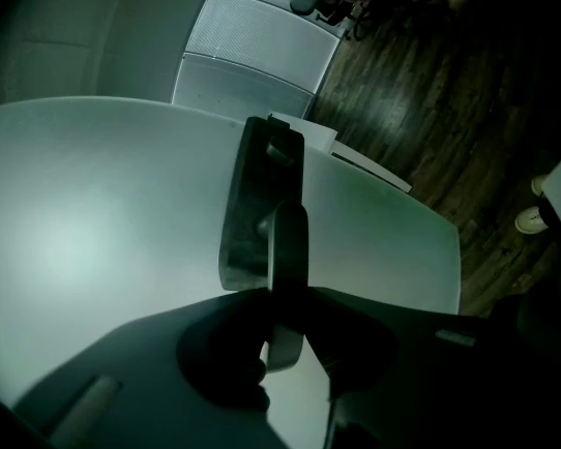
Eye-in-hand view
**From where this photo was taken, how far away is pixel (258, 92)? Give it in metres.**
It's about 2.052 m away.

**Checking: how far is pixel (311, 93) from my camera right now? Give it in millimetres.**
Around 2186 mm.

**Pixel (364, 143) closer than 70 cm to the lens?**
No.

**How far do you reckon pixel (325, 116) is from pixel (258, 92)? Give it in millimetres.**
That's roughly 1191 mm.

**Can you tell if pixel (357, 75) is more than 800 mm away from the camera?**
Yes.

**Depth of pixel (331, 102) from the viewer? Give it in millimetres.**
1806 mm.

